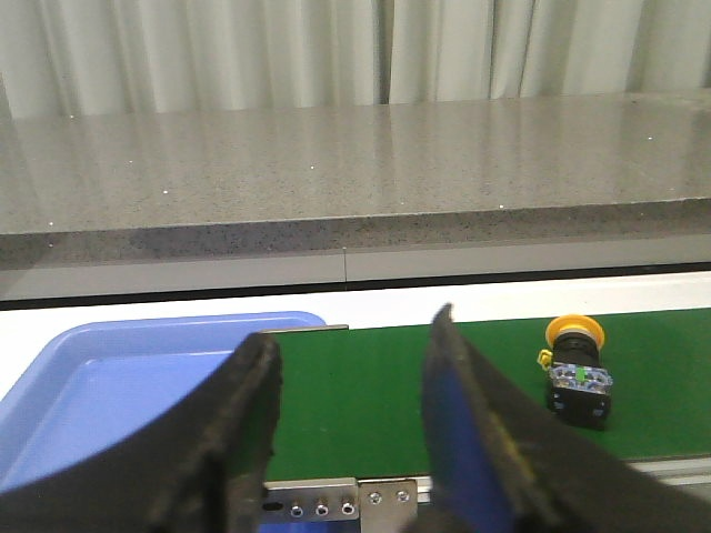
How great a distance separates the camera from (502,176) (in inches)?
28.03

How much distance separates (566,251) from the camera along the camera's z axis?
63.3 centimetres

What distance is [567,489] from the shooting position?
2.55 inches

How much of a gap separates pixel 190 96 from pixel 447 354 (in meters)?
1.115

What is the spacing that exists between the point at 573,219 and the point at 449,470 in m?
0.568

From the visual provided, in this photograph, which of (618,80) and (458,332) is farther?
(618,80)

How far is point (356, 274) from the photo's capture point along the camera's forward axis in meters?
0.636

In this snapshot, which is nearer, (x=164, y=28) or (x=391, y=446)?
(x=391, y=446)

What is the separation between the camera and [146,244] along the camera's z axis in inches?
23.71

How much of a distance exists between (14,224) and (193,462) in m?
0.652

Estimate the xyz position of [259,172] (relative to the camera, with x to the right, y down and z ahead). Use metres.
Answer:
(-0.134, -0.095, 0.752)

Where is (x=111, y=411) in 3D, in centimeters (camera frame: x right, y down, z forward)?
(-20.9, 14.5, 46.9)

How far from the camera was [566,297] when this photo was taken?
23.87 inches

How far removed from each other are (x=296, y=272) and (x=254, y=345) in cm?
52.8

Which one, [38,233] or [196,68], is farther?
[196,68]

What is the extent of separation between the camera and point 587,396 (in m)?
0.330

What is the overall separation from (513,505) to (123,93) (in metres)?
1.199

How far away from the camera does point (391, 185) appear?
0.688m

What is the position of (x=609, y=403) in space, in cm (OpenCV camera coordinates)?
(15.1, 9.7, 32.9)

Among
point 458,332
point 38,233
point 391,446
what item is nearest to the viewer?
point 458,332

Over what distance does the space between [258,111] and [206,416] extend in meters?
1.101

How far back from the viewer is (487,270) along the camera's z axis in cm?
64.0

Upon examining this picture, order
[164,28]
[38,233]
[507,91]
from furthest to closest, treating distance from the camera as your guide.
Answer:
1. [507,91]
2. [164,28]
3. [38,233]
